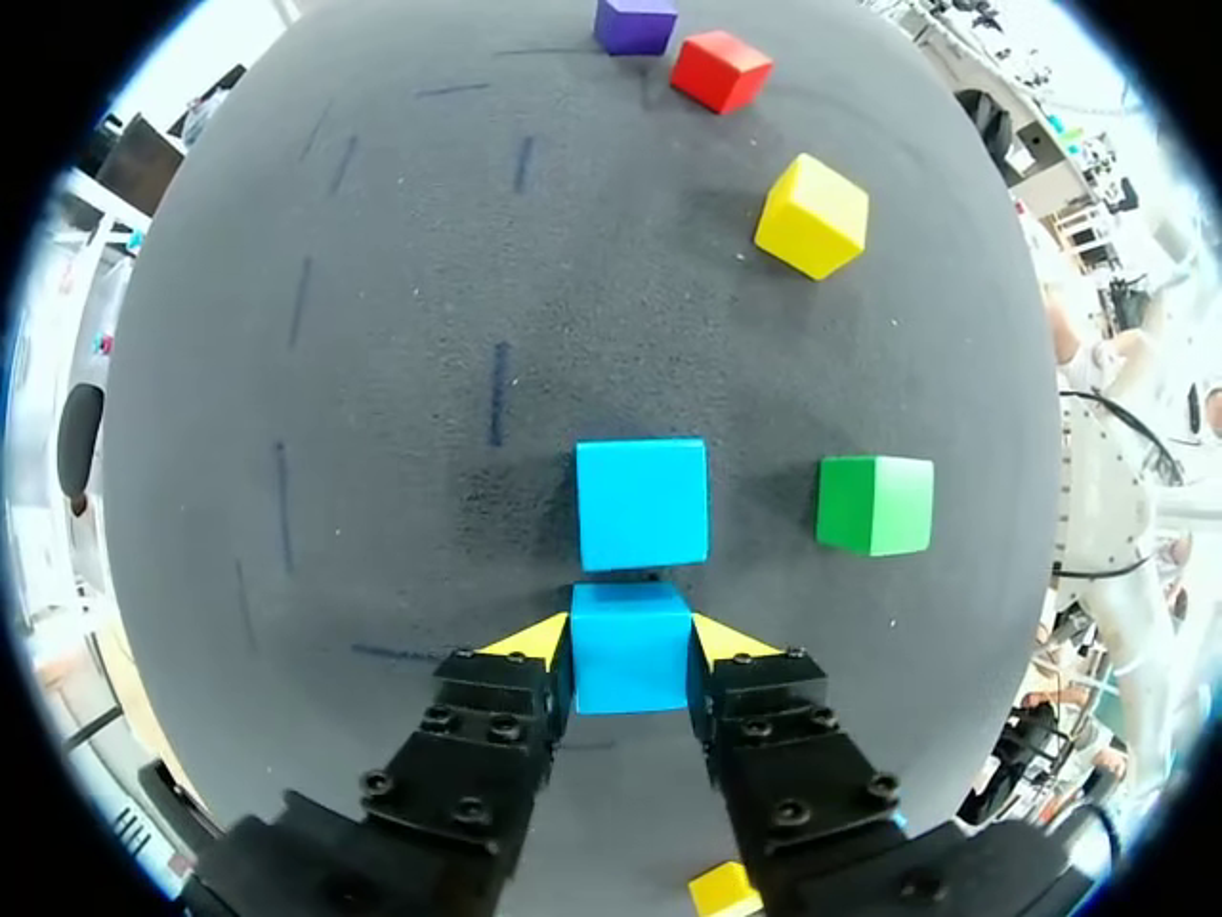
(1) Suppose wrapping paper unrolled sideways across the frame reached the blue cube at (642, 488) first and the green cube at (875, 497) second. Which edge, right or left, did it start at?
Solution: left
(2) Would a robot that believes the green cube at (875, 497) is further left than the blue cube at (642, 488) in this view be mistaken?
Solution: yes
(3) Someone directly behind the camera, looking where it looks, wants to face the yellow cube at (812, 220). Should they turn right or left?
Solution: right
